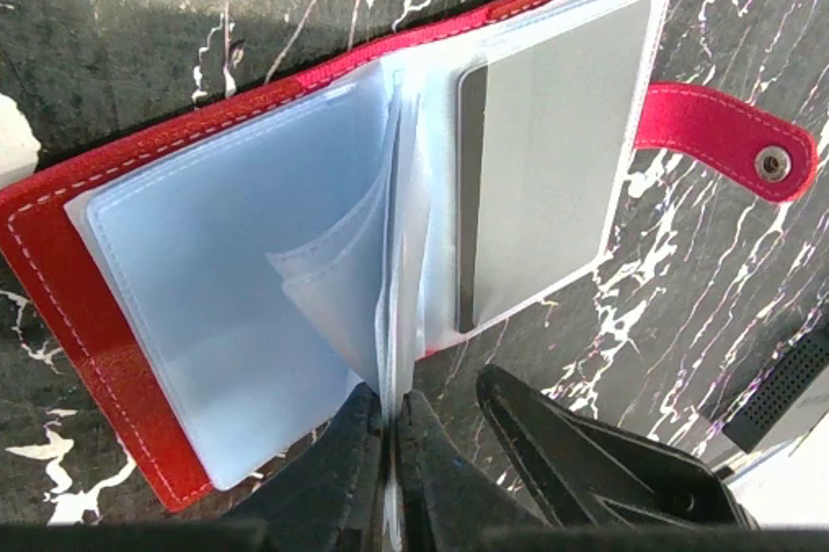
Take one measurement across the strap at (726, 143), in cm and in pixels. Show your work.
Actual span ≈ 1.8 cm
Endpoints: (716, 169), (743, 102)
Span in the image = √((743 − 716)² + (169 − 102)²) = 72 px
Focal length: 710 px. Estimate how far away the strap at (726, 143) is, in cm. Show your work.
Distance from the camera = focal length × actual span ÷ span in the image = 710 × 1.8 ÷ 72 = 17.8 cm
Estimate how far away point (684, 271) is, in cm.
30.3
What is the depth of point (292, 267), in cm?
15.3
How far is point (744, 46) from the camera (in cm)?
21.7
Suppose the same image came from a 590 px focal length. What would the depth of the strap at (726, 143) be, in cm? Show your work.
Distance from the camera = focal length × actual span ÷ span in the image = 590 × 1.8 ÷ 72 = 14.8 cm
